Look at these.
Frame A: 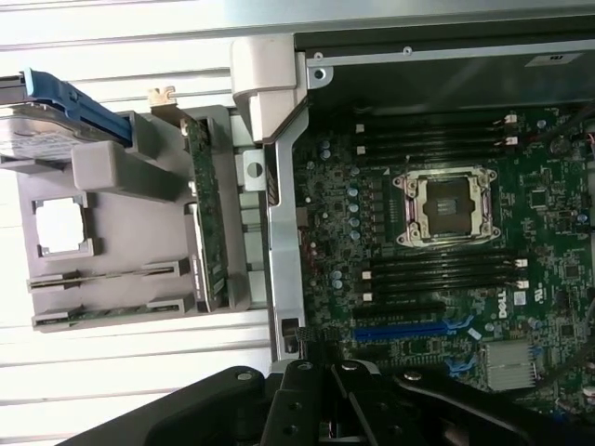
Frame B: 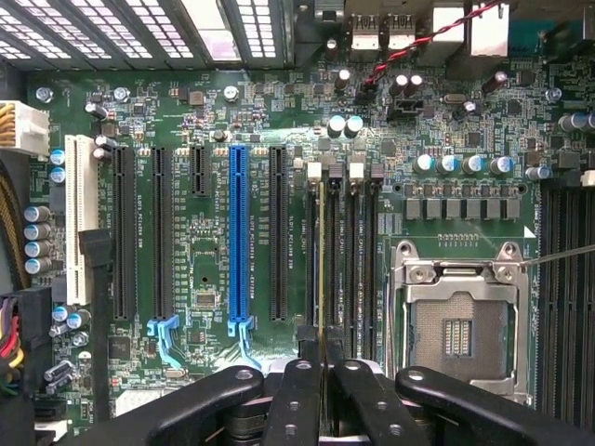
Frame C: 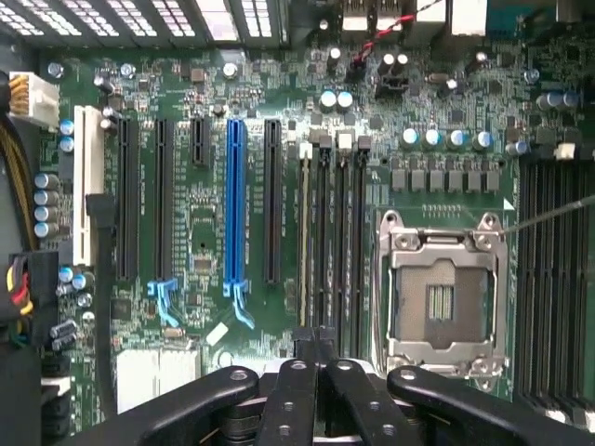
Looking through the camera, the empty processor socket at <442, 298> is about 206 mm away.
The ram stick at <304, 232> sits 206 mm from the camera.
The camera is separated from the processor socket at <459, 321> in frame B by 193 mm.
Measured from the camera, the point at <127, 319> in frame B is 187 mm away.
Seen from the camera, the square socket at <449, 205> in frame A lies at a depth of 352 mm.
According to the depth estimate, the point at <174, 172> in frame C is 208 mm from the camera.
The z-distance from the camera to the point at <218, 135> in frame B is 190 mm.
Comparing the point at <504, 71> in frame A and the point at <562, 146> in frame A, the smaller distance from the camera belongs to the point at <504, 71> in frame A.
